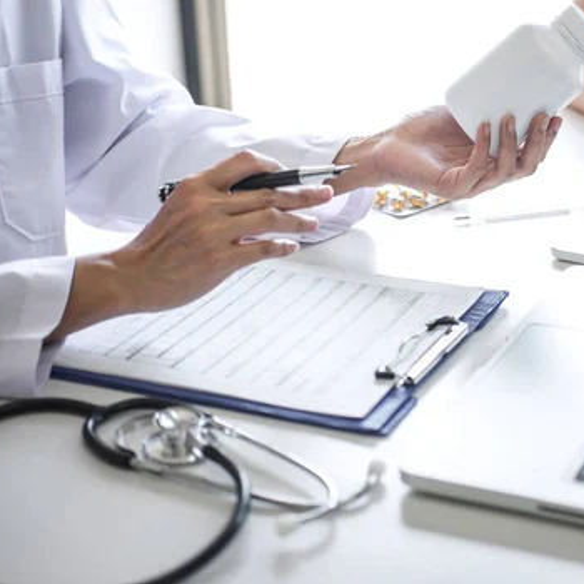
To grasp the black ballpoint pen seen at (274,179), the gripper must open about 1 cm.
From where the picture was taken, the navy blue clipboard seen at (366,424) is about 109 cm away.
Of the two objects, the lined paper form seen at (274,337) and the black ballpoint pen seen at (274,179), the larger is the lined paper form.
